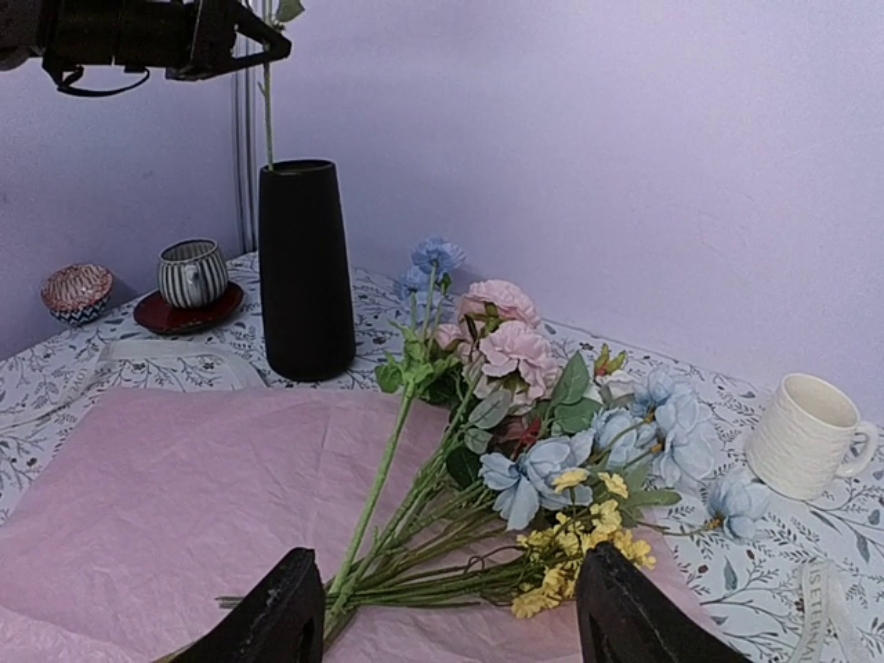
How distant is the mug at (799, 442) from the gripper fingertips (mm)? Roughly is fine. Don't use digits. Answer: Three hundred eighty-three millimetres
